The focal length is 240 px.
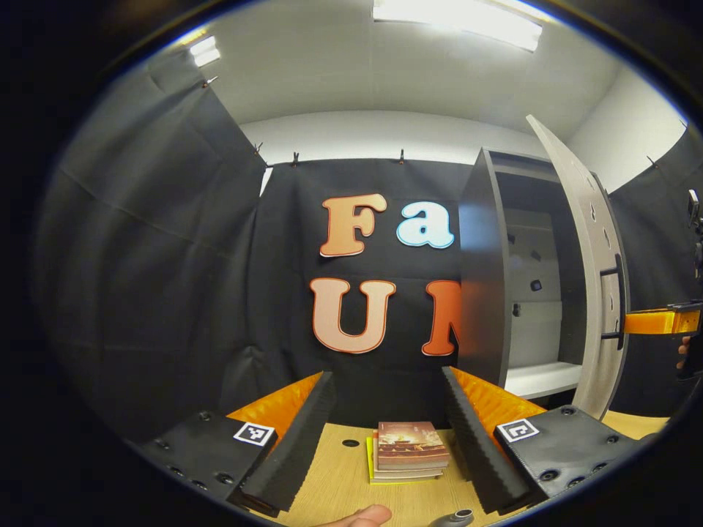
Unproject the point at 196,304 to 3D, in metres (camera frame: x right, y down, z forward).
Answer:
(-0.520, 0.151, 0.641)

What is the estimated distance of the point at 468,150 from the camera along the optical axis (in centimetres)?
173.0

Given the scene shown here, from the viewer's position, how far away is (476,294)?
20.72 inches

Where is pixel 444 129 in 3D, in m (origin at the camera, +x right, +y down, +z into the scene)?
(0.868, -1.517, 1.822)

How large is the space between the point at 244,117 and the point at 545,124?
3410mm

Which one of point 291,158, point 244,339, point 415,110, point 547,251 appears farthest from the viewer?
point 415,110

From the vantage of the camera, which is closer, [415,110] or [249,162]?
[249,162]

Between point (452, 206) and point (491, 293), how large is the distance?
56.1 centimetres

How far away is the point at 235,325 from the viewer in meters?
0.791

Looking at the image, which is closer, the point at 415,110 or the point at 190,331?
the point at 190,331

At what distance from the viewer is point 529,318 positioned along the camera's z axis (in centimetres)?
54.1

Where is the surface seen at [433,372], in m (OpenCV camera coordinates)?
(0.268, 0.427, 0.686)

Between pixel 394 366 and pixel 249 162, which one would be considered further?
pixel 249 162

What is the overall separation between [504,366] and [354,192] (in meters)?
0.899

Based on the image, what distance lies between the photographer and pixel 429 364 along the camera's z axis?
2.285 ft

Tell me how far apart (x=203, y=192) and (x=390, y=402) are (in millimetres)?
1094

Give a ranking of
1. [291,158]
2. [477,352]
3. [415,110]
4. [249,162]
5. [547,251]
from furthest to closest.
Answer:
[415,110]
[291,158]
[249,162]
[547,251]
[477,352]

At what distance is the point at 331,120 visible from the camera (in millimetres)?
1982

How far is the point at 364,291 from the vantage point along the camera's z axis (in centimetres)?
81.3

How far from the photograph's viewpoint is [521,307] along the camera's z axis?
55.8 cm

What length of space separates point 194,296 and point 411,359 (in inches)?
30.22

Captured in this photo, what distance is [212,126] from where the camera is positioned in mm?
655

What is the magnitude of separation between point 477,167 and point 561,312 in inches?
23.29
